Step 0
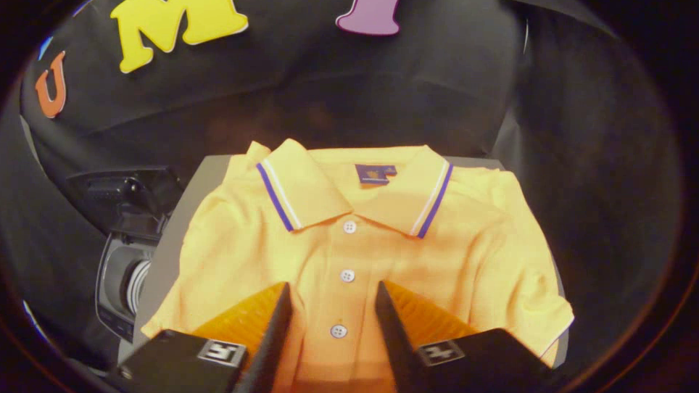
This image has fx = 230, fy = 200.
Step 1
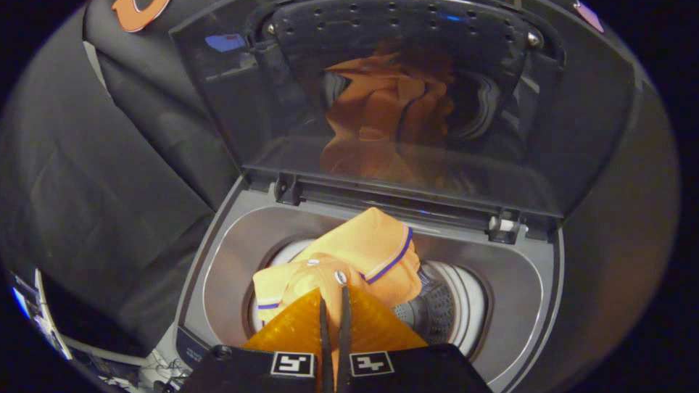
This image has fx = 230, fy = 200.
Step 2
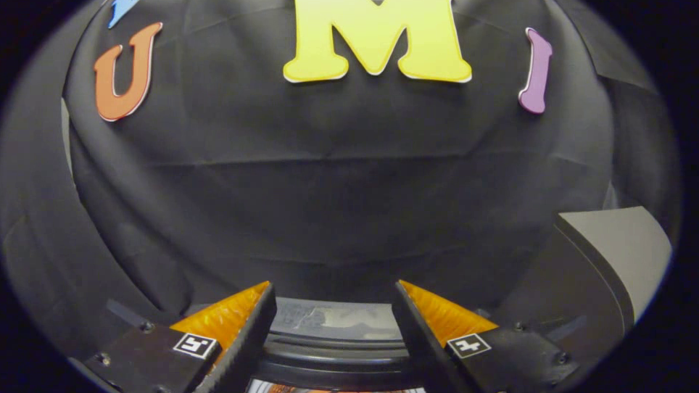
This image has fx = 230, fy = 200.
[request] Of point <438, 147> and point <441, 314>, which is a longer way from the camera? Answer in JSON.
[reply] {"answer": "point <438, 147>"}
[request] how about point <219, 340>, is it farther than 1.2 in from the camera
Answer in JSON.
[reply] {"answer": true}
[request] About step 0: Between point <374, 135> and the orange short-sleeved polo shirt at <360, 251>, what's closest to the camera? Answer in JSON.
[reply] {"answer": "orange short-sleeved polo shirt at <360, 251>"}
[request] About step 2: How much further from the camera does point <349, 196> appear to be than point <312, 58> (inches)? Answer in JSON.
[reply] {"answer_in": 7.1}
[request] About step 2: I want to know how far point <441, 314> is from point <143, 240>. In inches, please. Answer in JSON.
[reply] {"answer_in": 38.2}
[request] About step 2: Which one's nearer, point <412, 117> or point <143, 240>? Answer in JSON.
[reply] {"answer": "point <412, 117>"}
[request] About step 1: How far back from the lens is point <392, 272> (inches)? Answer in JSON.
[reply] {"answer_in": 6.0}
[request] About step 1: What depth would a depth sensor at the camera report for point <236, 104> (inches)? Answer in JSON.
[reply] {"answer_in": 7.3}
